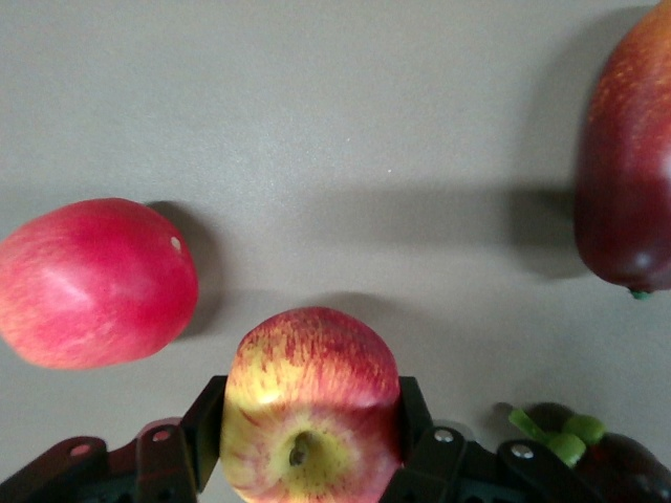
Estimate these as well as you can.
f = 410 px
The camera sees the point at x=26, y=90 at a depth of 8.1 in.
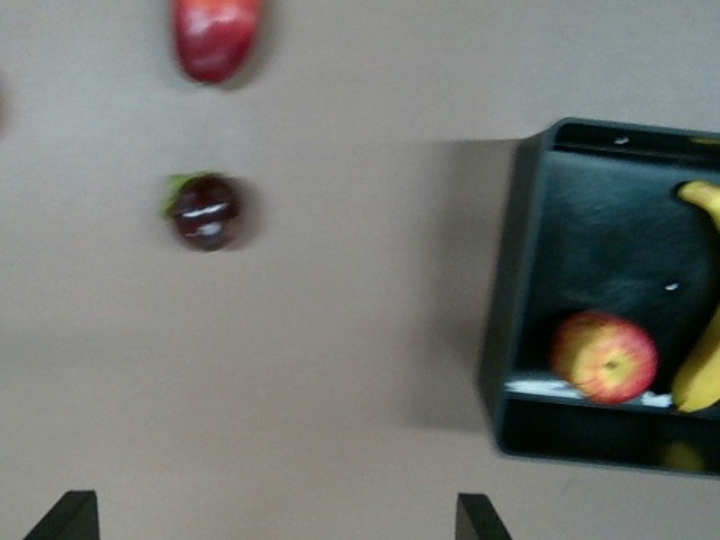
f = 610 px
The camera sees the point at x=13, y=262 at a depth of 20.0 in.
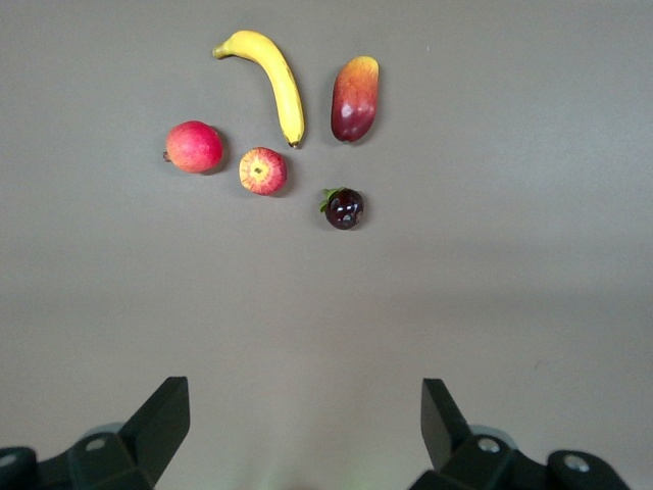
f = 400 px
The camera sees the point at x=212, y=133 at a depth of 22.7 in.
